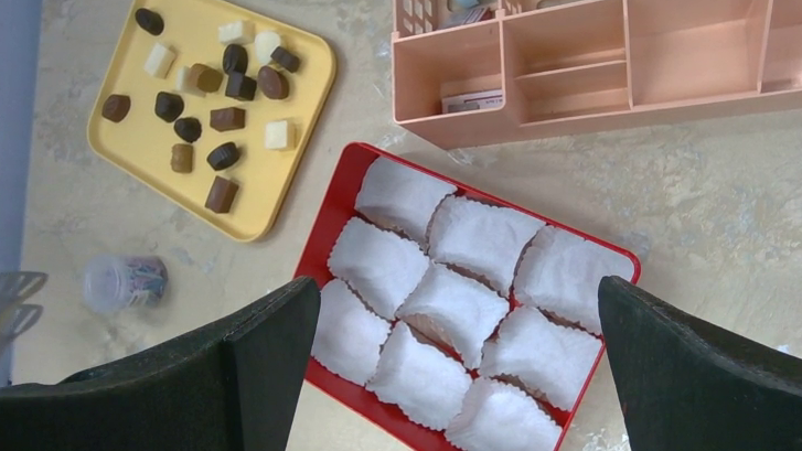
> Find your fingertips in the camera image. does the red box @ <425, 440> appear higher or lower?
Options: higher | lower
lower
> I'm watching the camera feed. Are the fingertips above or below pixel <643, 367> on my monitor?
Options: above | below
above
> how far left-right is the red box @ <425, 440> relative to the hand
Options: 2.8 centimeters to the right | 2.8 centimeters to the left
2.8 centimeters to the left
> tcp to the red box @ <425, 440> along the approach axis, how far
2.9 centimeters
